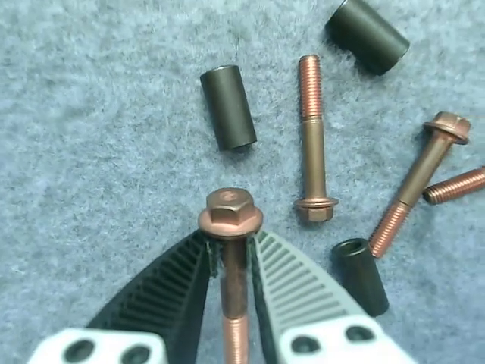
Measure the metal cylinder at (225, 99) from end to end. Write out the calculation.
Real size ≈ 3.4 cm
Opposite edges: (217, 68), (239, 146)
Size in pixels = sqrt((239 - 217)^2 + (146 - 68)^2) = 81 px
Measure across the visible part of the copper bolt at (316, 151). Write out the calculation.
Real size ≈ 7.4 cm
Opposite edges: (316, 56), (316, 221)
Size in pixels = 221 - 56 = 165 px
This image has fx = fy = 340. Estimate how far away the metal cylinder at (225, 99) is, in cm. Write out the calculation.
Distance = focal length * real size / size in pixels = 340 * 3.4 / 81 = 14.3 cm
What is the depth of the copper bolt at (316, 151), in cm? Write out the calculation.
Distance = focal length * real size / size in pixels = 340 * 7.4 / 165 = 15.2 cm
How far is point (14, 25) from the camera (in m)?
0.15
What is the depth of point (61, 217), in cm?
16.4
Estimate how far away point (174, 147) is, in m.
0.16
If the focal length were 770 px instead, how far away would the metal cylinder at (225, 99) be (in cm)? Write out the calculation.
Distance = focal length * real size / size in pixels = 770 * 3.4 / 81 = 32.3 cm
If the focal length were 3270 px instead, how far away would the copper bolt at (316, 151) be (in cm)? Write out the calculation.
Distance = focal length * real size / size in pixels = 3270 * 7.4 / 165 = 146.7 cm
